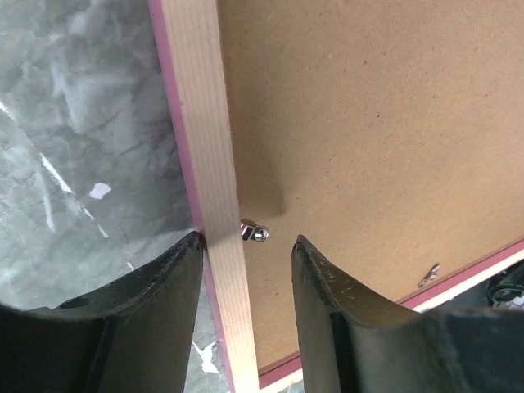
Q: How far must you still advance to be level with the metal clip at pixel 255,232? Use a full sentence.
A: Along the gripper's pointing direction, the metal clip at pixel 255,232 lies ahead of the fingertips by 0.9 centimeters.
